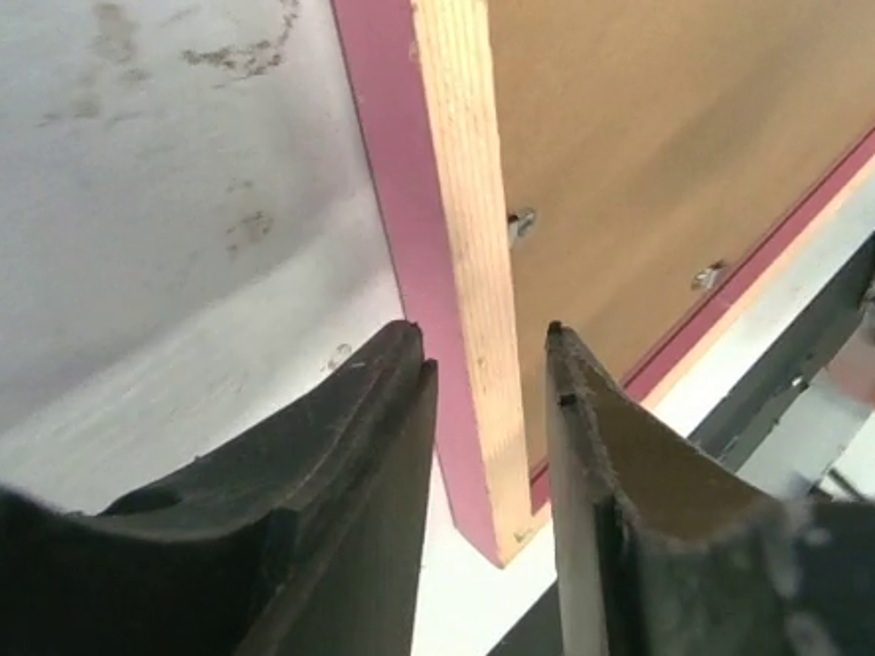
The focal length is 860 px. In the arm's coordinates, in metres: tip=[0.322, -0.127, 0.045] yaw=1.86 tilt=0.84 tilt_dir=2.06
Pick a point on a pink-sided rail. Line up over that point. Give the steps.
Pink-sided rail: at (409, 214)
Where the gripper would land: (347, 241)
Error right in the image: about 0.008 m
Error up in the image: about 0.007 m
Image right, in the arm's axes = (cos(yaw), sin(yaw)) = (cos(1.86), sin(1.86)) = (-0.285, 0.958)
Image up, in the arm's axes = (-sin(yaw), cos(yaw)) = (-0.958, -0.285)
Move = error right * image right + error up * image up = 0.008 * (-0.285, 0.958) + 0.007 * (-0.958, -0.285) = (-0.009, 0.006) m
New position = tip + move = (0.322, -0.127) + (-0.009, 0.006) = (0.313, -0.121) m
Length of the move = sqrt((-0.009)^2 + 0.006^2) = 0.011 m
Lined up before moving (within 0.02 m)? 0.011 < 0.02, so yes
